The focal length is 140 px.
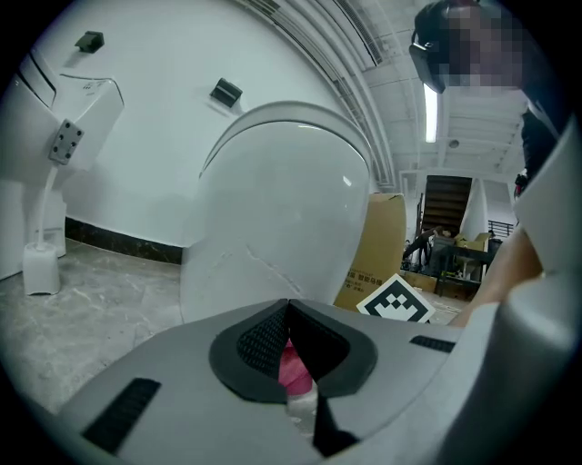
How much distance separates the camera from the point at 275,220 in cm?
16.1

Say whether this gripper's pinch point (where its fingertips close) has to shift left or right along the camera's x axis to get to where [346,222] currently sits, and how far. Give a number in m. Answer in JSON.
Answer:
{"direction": "right", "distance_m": 0.071}

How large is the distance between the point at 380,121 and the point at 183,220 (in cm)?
286.1

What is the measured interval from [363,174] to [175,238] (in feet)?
2.727

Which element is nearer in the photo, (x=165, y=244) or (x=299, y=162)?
(x=299, y=162)

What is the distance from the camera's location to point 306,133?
0.160 metres

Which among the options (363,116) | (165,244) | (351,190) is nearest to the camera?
(351,190)

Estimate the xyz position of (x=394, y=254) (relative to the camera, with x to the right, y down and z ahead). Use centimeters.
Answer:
(50.5, 10.6, 55.5)

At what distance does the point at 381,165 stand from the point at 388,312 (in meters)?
3.573

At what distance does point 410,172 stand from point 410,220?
113.89 inches

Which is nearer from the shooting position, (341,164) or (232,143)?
(341,164)

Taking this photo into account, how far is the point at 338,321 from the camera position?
7.1 cm

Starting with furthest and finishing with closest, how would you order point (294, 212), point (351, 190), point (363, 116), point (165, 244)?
1. point (363, 116)
2. point (165, 244)
3. point (351, 190)
4. point (294, 212)

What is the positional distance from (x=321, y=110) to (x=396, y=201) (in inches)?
25.71

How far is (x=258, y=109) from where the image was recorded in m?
0.181

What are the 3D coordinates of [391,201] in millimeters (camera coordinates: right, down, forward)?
(527, -161, 596)

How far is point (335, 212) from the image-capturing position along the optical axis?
0.172 meters

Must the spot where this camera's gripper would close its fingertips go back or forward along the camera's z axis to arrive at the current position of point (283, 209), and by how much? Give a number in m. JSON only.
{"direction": "forward", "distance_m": 0.051}

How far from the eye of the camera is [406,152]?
7.227 feet

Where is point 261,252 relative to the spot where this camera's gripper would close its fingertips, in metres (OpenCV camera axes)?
(-0.040, -0.029, 0.051)

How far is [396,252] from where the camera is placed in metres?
0.557

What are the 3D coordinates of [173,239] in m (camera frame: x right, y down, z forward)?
(-0.600, 0.035, 0.599)

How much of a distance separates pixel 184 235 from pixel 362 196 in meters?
0.803

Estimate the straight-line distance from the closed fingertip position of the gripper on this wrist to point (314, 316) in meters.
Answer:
0.033

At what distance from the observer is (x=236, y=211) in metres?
0.171

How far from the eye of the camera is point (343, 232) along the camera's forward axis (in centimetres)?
18.1

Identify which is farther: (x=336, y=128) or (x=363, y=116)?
(x=363, y=116)
